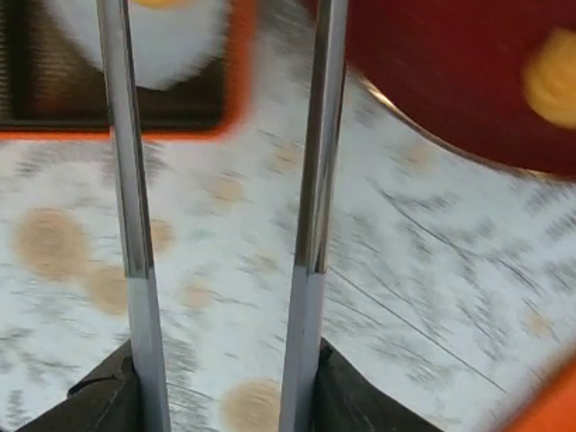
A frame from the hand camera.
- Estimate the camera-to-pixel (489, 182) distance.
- 0.307 m
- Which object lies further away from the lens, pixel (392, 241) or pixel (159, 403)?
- Pixel (392, 241)
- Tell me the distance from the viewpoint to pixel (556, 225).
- 0.312 m
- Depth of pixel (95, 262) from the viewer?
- 0.315 m
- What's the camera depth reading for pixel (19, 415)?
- 0.335 m
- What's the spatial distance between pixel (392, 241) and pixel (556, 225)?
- 0.080 m
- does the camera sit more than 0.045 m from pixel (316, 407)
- Yes
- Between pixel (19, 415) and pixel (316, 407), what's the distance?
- 0.289 m
